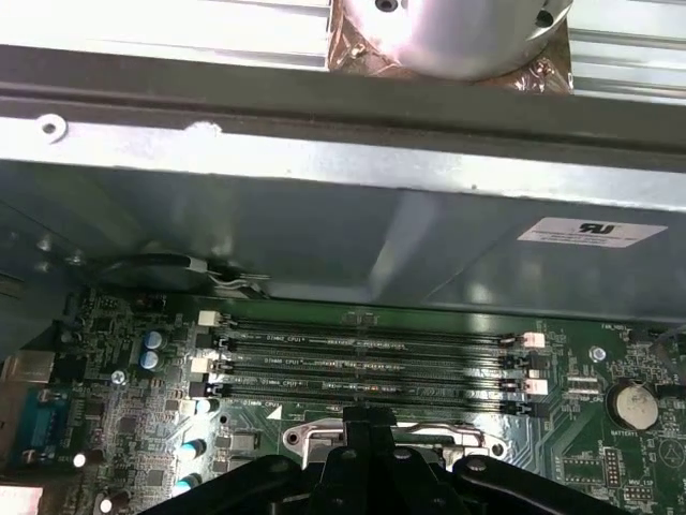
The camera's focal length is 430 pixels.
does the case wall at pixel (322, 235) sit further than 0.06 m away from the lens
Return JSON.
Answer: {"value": true}
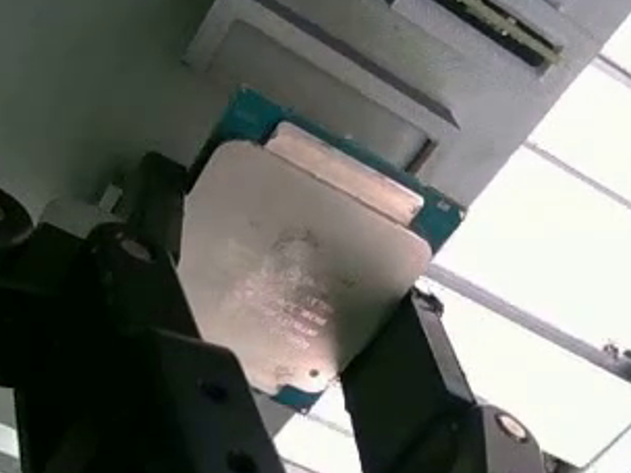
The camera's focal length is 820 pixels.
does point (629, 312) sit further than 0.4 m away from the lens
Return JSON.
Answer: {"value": false}
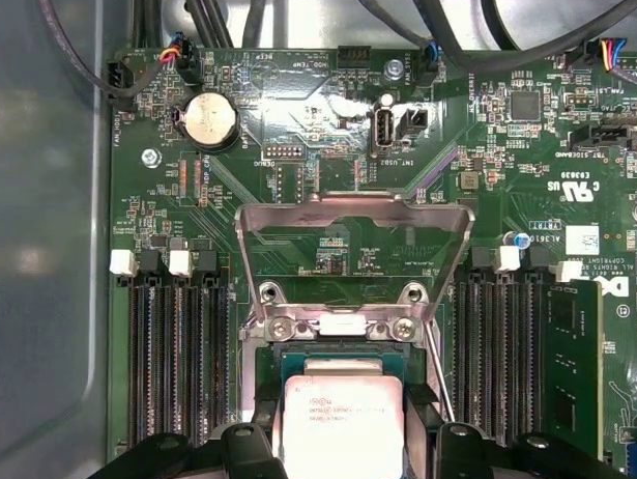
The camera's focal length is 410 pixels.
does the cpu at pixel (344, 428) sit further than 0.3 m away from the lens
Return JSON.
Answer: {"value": false}
